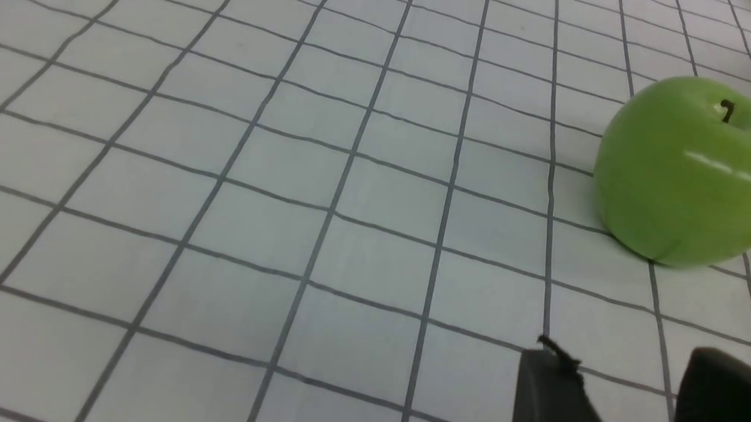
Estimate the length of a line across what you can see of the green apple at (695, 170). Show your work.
Real size ≈ 7.8 cm
Edge pixels: (646, 258), (740, 93)
Size in the image = √((740 − 646)² + (258 − 93)²) = 190 px
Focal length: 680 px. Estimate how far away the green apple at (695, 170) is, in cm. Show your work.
Depth = focal length × real size / size in the image = 680 × 7.8 / 190 = 27.9 cm
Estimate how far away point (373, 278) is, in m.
0.267
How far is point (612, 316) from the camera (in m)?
0.280
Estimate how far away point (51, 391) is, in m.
0.210
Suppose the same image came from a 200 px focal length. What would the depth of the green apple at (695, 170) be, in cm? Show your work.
Depth = focal length × real size / size in the image = 200 × 7.8 / 190 = 8.2 cm
